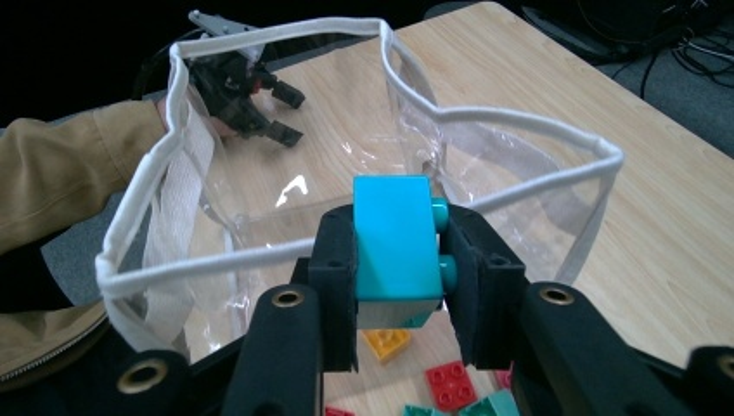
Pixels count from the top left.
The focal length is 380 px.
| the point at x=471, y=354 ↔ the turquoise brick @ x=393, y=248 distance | 3 cm |
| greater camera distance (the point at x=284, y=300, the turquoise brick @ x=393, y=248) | The turquoise brick @ x=393, y=248 |
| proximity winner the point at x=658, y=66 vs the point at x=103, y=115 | The point at x=103, y=115 |
